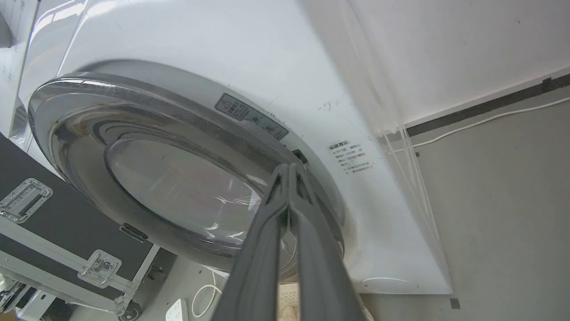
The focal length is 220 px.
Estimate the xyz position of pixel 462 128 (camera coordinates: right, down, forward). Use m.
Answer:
(0.601, -0.096, 0.717)

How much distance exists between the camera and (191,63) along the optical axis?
0.189m

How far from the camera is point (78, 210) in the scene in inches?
35.48

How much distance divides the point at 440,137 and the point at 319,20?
79.3 centimetres

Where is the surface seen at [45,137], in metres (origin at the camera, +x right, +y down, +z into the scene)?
(-0.288, -0.024, 0.252)

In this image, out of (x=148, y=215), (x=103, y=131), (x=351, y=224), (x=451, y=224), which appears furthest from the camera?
(x=451, y=224)

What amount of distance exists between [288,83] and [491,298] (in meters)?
0.593

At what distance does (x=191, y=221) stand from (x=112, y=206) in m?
0.149

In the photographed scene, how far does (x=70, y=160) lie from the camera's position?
297mm

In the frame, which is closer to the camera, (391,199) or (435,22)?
(391,199)

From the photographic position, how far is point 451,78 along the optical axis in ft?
2.101

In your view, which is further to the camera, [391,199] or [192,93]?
[391,199]

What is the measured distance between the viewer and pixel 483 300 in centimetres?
42.2

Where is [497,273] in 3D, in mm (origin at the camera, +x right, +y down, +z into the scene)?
(452, 247, 435)

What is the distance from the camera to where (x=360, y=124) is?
192mm

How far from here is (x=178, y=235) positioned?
1.588ft

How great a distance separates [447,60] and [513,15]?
0.166 metres

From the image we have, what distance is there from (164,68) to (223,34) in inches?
2.63

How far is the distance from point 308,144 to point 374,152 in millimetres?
63

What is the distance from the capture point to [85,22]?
18.4cm

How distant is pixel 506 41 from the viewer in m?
0.545

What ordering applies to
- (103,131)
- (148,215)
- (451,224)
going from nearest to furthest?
1. (103,131)
2. (148,215)
3. (451,224)
